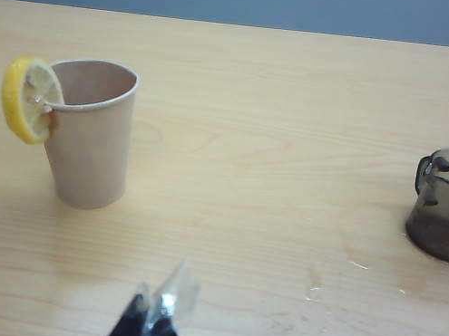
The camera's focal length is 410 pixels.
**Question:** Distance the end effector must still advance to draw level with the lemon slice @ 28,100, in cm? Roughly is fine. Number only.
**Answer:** 16

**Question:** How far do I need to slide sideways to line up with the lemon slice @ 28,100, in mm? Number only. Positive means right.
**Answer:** -85

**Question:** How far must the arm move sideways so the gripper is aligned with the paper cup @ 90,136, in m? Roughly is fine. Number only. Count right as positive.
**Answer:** -0.06

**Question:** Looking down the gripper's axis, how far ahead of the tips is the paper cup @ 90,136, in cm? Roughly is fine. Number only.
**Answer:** 17

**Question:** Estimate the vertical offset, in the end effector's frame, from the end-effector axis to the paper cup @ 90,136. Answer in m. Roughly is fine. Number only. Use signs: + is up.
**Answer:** -0.05

